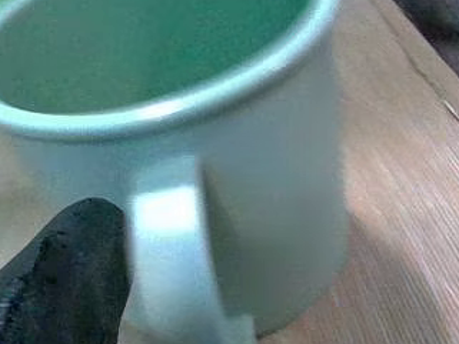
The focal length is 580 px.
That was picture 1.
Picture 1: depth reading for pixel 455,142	19 cm
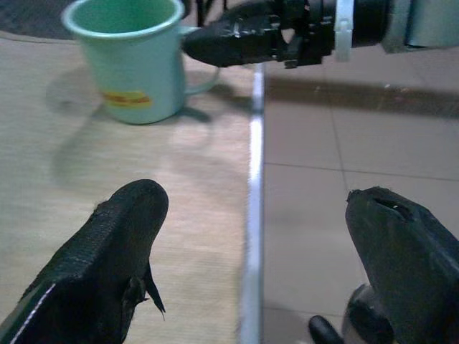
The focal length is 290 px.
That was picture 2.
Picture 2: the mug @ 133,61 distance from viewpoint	20 cm
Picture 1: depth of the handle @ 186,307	9 cm
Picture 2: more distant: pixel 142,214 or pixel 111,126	pixel 111,126
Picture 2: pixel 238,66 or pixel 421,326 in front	pixel 421,326
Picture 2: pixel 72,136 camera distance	24 cm
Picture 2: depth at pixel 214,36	24 cm
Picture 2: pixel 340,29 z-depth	21 cm
